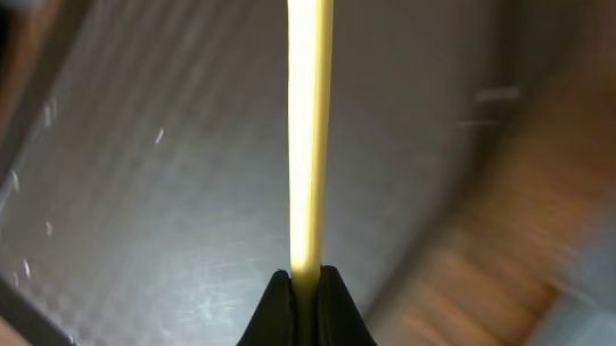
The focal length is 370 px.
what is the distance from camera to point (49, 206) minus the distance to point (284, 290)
around 19.5 cm
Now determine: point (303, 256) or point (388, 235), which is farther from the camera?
point (388, 235)
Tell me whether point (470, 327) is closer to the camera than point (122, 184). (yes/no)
yes
